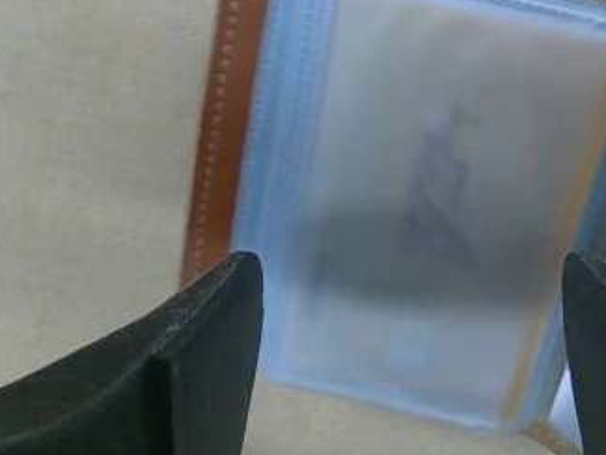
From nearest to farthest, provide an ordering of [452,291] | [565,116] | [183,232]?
[565,116], [452,291], [183,232]

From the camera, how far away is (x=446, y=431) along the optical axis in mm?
195

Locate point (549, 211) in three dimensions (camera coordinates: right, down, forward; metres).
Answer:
(0.048, -0.003, 0.153)

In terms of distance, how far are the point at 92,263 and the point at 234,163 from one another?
4.8 centimetres

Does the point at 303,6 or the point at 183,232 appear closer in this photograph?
the point at 303,6

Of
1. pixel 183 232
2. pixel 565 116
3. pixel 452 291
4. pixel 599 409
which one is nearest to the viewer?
pixel 599 409

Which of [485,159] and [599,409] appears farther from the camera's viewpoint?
[485,159]

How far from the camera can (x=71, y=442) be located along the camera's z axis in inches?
2.89

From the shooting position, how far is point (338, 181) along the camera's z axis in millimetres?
165

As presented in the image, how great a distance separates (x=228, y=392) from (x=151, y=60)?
81 mm

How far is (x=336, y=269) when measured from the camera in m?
0.173

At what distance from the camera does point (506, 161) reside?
0.497 ft

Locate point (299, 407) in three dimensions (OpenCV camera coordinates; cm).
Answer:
(0.0, 4.4, 20.4)

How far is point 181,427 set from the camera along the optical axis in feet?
0.338

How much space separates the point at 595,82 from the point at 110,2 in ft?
0.329

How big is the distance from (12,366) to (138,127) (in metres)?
0.080

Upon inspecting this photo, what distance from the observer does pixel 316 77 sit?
0.157 metres

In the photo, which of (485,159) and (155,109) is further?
(155,109)

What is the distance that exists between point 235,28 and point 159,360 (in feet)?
0.291

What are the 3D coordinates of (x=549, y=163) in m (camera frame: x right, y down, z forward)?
(0.047, -0.012, 0.149)

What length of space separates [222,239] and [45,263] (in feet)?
0.155

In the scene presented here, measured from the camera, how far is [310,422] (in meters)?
0.205

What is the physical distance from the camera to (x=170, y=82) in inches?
6.97
